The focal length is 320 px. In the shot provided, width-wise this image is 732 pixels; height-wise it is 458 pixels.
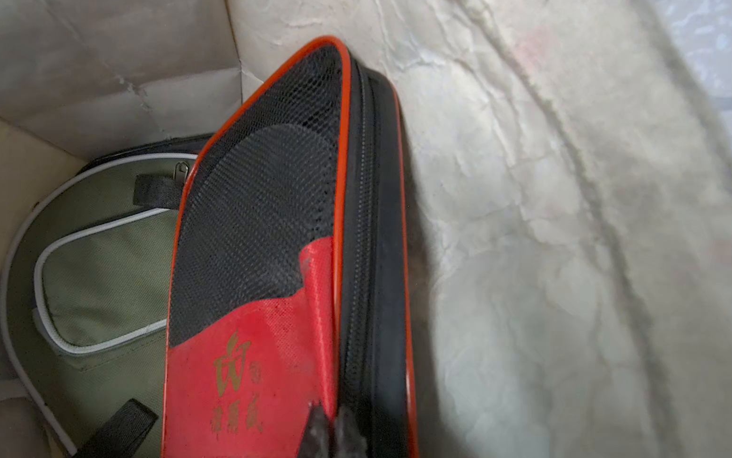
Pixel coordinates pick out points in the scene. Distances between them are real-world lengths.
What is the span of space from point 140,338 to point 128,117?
0.150m

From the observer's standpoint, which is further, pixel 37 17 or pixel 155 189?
pixel 155 189

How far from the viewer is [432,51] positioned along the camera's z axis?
10.1cm

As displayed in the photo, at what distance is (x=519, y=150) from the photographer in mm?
84

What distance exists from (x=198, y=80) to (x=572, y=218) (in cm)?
22.7

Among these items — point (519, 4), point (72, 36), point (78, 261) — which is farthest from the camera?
point (78, 261)

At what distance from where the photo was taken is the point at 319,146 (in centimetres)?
11.3

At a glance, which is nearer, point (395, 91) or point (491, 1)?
point (491, 1)

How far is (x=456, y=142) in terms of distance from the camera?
10.6 cm

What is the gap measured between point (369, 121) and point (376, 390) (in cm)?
7.9

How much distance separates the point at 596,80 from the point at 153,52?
0.661 ft

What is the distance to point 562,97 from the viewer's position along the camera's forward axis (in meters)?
0.077

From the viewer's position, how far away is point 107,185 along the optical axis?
0.217 metres

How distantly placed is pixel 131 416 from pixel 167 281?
3.23 inches

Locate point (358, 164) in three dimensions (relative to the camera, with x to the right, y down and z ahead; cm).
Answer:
(-0.3, -1.9, 10.3)

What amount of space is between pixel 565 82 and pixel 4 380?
12.05 inches

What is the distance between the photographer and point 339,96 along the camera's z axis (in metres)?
0.109

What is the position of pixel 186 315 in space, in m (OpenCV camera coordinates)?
(-0.095, 0.043, 0.156)

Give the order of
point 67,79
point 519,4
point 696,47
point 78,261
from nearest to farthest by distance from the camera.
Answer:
1. point 519,4
2. point 67,79
3. point 78,261
4. point 696,47

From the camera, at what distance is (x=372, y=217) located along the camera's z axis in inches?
4.06

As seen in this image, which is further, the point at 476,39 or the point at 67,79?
the point at 67,79

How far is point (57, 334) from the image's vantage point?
17.9cm

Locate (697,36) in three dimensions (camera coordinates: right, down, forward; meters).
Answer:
(0.278, -0.152, 0.312)
